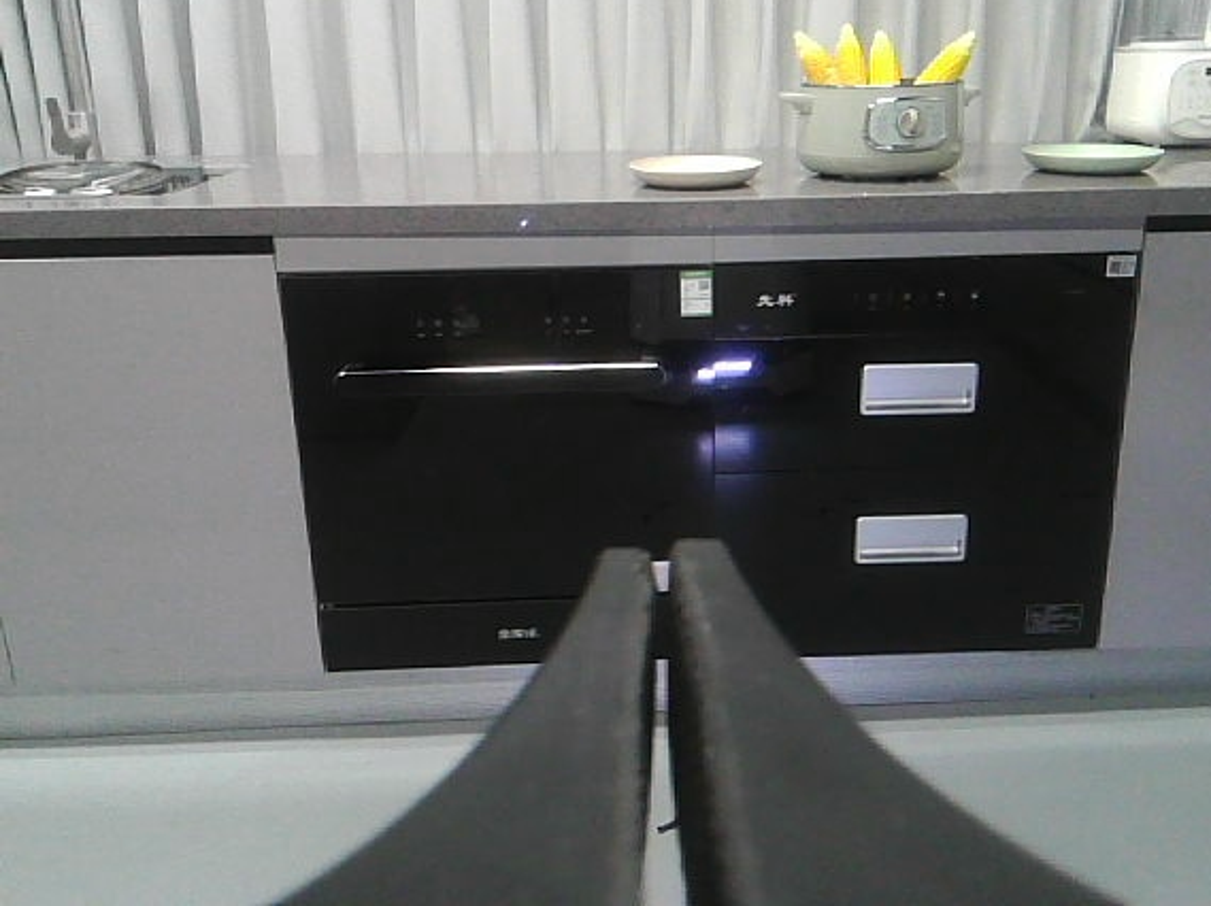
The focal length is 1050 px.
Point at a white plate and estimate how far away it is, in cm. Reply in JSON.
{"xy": [669, 171], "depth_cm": 146.5}
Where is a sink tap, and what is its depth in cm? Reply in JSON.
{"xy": [73, 128], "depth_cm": 183.1}
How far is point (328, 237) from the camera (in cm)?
138.2
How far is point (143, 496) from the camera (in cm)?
146.2
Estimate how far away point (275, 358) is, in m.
1.411
